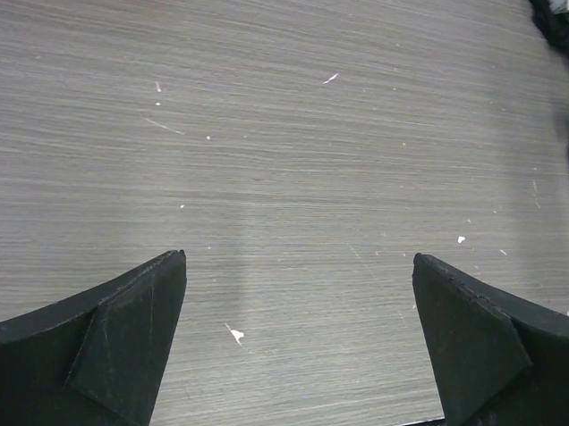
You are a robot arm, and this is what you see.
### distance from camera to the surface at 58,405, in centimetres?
7.5 cm

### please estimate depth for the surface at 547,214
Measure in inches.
19.4 in

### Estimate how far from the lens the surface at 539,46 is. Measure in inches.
21.8 in

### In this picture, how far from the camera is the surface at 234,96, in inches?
15.6 in

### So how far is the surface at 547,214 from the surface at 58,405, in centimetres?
57.7 cm

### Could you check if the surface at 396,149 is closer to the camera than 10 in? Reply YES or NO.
NO

